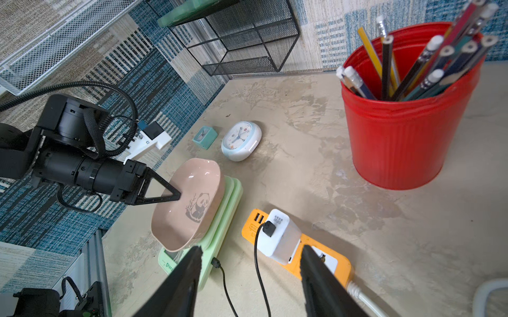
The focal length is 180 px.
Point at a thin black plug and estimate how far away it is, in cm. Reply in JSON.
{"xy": [268, 228], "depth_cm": 21.1}
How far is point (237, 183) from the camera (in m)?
0.339
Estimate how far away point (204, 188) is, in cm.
35.4
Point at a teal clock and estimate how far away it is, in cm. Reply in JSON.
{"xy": [203, 139], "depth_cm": 53.7}
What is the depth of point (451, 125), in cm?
17.0
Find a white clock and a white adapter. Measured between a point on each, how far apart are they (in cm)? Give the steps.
White clock: pixel (240, 141), depth ~ 43.7 cm
White adapter: pixel (277, 247), depth ~ 21.1 cm
Offset across the image ~ 14.6 cm
Depth offset = 43.7 - 21.1 = 22.6 cm
Total distance = sqrt(offset across the image**2 + depth offset**2) = sqrt(14.6**2 + 22.6**2) = 26.9 cm
